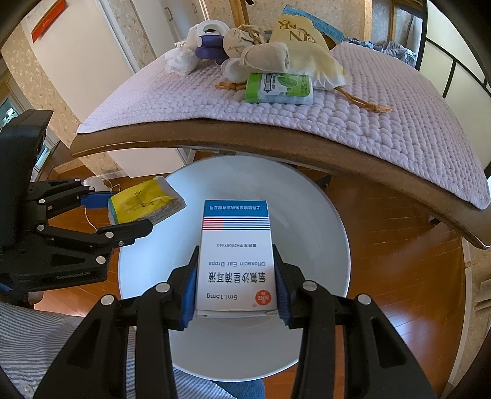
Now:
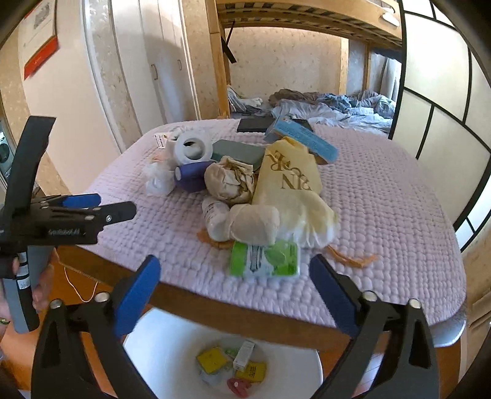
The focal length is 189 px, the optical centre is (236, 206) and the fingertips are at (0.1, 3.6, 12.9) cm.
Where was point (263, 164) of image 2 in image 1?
[273, 28]
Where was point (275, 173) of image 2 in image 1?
[283, 31]
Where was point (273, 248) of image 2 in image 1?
[286, 76]
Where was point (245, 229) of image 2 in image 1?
[258, 55]
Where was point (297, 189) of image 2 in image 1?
[303, 41]
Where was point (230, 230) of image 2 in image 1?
[245, 59]
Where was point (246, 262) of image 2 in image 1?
[260, 85]
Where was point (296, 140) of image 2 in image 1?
[302, 16]
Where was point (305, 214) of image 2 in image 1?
[314, 62]
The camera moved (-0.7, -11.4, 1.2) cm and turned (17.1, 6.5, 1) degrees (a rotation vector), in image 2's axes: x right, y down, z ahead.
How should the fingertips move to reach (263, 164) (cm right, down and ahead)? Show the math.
In image 1: (273, 28)
Lens distortion: too large to triangulate
Depth ≈ 18.8 cm
Right of the camera = (x − centre x) × depth ÷ focal length = (263 − 236) × 18.8 ÷ 189 = 2.7 cm
Down from the camera = (y − centre y) × depth ÷ focal length = (164 − 206) × 18.8 ÷ 189 = -4.2 cm
Offset = (right, down, depth) − fingertips = (2.7, -4.2, 18.8) − (0.1, 3.6, 12.9) = (2.6, -7.8, 5.9) cm
Between the fingers? no
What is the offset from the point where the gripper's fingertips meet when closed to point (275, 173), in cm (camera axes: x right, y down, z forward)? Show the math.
In image 1: (283, 31)
Lens distortion: too large to triangulate
Depth ≈ 17.8 cm
Right of the camera ≈ 3.8 cm
Down from the camera ≈ -3.2 cm
Offset = (right, down, depth) − fingertips = (3.8, -3.2, 17.8) − (0.1, 3.6, 12.9) = (3.7, -6.8, 4.9) cm
Between the fingers? no
